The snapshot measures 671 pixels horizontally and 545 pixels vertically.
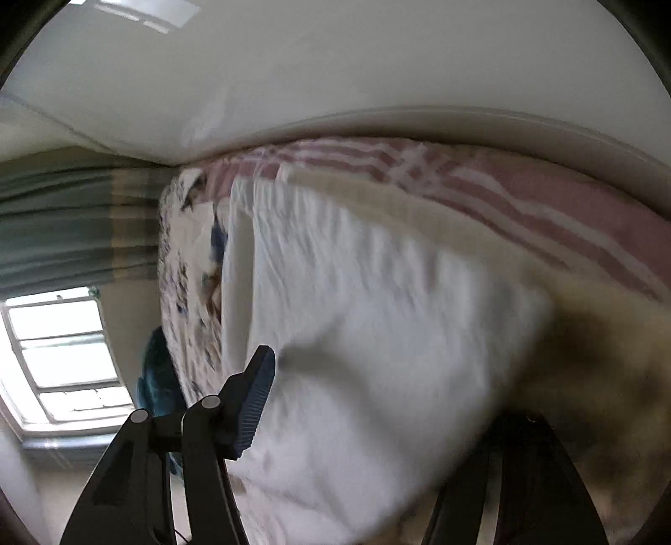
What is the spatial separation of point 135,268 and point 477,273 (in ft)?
5.783

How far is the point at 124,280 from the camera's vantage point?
4.388ft

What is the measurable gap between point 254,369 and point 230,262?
78 millimetres

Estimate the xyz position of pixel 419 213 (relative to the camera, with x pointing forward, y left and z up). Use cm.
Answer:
(8.2, -2.9, 2.4)

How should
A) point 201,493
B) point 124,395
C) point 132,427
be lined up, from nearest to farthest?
1. point 201,493
2. point 132,427
3. point 124,395

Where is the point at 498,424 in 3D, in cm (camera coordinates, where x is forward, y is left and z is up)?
(5.7, -4.8, -4.0)

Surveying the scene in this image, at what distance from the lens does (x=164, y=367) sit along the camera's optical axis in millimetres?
1176

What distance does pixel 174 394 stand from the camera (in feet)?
3.445

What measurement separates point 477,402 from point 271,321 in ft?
0.351

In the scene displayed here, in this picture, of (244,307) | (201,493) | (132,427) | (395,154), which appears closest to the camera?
(201,493)

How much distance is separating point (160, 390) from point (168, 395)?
2.76 inches

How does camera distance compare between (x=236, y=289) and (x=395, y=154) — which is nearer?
(x=395, y=154)

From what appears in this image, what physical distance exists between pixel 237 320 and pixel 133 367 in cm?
217.5

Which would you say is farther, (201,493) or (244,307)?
(244,307)

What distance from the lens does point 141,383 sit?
3.724ft

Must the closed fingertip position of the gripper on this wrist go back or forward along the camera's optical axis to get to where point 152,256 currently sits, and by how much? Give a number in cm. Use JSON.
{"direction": "forward", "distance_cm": 121.7}

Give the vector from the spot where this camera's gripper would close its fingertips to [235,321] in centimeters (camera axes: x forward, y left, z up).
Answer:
(1.9, 5.8, 1.6)

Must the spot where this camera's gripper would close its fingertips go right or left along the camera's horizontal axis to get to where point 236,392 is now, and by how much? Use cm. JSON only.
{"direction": "left", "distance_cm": 3.5}

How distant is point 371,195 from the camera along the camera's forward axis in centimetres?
9.6

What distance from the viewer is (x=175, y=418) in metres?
0.072

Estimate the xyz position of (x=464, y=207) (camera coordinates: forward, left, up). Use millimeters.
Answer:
(77, -45, 26)

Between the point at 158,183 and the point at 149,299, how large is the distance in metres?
0.801

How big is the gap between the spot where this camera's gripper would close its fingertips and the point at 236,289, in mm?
71

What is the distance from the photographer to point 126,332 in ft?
4.778

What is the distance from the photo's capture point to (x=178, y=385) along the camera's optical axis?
43.28 inches

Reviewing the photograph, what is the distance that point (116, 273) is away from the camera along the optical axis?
48.01 inches

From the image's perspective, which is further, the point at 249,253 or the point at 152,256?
the point at 152,256
